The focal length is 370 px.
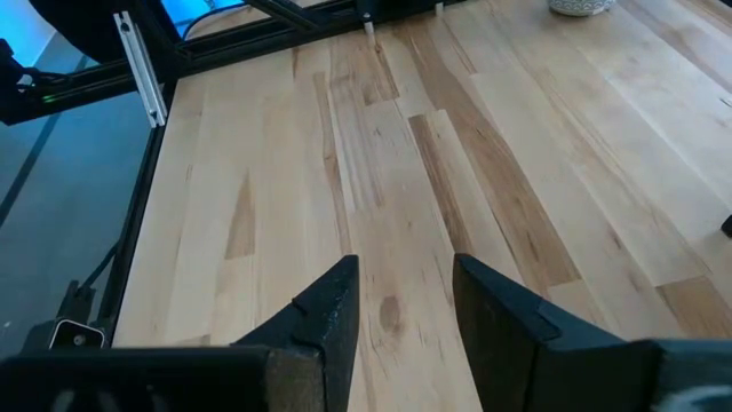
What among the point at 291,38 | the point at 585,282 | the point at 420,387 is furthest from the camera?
the point at 291,38

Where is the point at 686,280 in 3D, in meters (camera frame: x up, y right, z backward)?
(-0.055, 0.233, -0.273)

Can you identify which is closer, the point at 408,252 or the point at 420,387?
the point at 420,387

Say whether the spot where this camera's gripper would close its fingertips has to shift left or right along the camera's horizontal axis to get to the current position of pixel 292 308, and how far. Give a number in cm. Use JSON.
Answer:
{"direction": "left", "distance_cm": 2.6}

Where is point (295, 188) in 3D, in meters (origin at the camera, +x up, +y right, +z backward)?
(0.020, -0.083, -0.397)

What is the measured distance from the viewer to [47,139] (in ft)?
1.763

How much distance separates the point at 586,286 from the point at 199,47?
611mm

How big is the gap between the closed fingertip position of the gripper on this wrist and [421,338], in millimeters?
195

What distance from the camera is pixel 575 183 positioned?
33.8 cm

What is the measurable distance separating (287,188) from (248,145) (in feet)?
0.313

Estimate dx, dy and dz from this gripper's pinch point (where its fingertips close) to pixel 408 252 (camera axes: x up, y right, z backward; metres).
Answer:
(-0.022, 0.021, -0.219)

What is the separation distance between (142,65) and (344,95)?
11.37 inches

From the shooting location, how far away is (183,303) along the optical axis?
13.33 inches

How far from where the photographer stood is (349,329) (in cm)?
8.2

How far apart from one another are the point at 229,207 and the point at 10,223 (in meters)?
0.286

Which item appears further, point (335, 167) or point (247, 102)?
point (247, 102)

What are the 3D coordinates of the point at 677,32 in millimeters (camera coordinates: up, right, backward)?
(204, 357, -430)

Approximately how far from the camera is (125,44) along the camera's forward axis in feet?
1.632

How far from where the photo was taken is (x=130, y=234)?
0.400 m

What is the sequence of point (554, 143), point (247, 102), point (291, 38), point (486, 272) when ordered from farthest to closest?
1. point (291, 38)
2. point (247, 102)
3. point (554, 143)
4. point (486, 272)

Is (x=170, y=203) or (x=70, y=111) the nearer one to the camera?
(x=170, y=203)

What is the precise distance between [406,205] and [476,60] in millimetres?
235

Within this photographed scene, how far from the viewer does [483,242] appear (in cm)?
32.1

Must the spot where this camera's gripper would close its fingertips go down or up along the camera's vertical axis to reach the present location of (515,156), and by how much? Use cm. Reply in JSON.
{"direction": "up", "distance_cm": 6.9}

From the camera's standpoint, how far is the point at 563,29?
47.2 cm

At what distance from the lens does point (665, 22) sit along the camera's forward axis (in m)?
0.445
